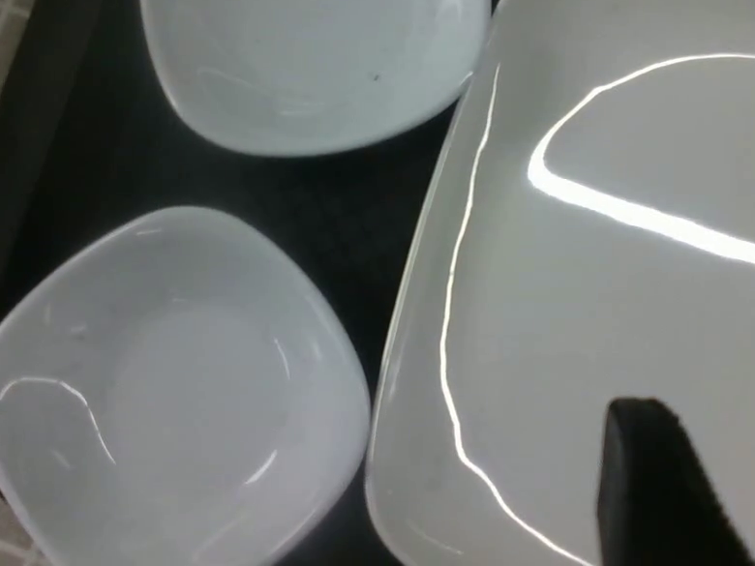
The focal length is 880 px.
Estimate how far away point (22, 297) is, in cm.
32.1
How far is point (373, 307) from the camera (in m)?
0.327
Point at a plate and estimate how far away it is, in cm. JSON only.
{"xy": [722, 233], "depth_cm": 31.8}
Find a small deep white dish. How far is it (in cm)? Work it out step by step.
Position in the image: (171, 390)
Opposite edges: (17, 515), (327, 304)
Size in pixels = √((327 − 17)² + (515 − 304)²) = 375 px
Actual size ≈ 12.2 cm
Depth = focal length × actual size / size in pixels = 880 × 12.2 / 375 = 28.6 cm
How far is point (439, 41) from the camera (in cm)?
32.8
